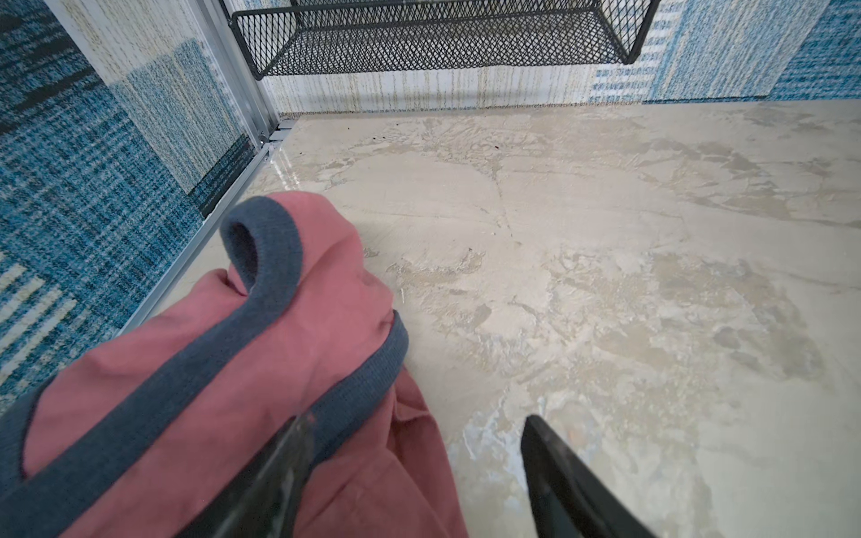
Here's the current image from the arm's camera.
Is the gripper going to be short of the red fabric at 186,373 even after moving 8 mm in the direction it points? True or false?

true

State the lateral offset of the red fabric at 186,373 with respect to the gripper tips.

79 mm to the left

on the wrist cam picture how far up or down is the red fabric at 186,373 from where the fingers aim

6 mm up

